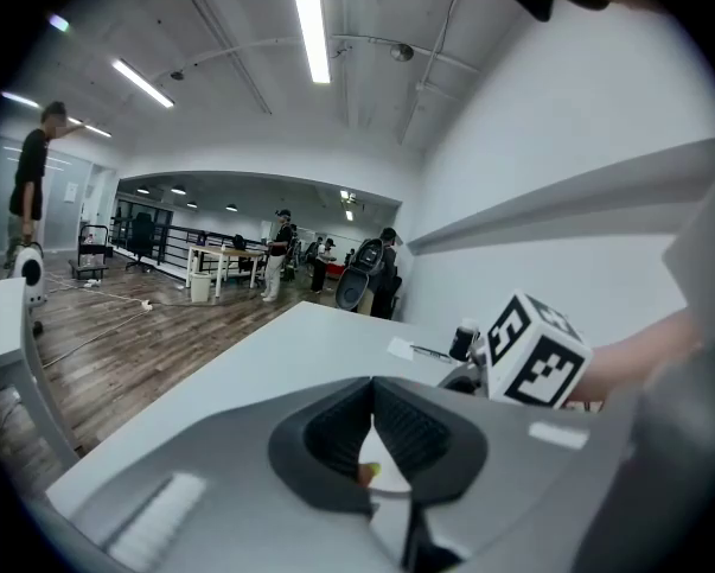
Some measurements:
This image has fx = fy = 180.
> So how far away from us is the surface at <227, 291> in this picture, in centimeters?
The surface at <227, 291> sits about 269.2 cm away.
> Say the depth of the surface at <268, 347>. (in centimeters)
40.9 cm.
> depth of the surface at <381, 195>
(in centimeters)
That's 247.0 cm.
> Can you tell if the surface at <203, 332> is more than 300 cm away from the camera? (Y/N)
N
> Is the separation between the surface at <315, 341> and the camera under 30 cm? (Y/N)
N
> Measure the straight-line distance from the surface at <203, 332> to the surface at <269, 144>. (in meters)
It comes to 2.868 m.
